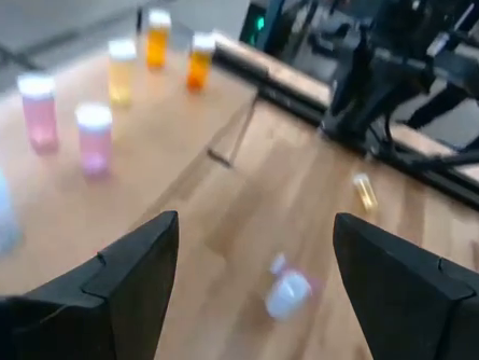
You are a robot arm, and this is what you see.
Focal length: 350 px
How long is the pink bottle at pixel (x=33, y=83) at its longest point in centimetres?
7.0 centimetres
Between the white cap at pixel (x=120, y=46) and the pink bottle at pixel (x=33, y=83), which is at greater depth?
the white cap
